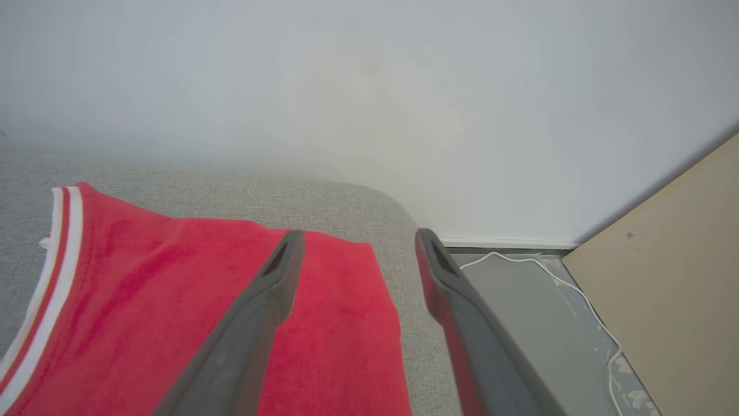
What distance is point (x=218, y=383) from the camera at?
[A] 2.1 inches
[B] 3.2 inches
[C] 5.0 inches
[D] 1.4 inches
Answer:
A
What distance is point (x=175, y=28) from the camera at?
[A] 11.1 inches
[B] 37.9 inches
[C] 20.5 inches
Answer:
A
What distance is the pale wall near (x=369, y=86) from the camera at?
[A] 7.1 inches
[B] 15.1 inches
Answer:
B
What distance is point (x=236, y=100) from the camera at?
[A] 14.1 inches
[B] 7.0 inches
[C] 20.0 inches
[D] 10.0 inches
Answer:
A
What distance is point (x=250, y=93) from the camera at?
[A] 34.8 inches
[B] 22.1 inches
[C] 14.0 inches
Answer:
C
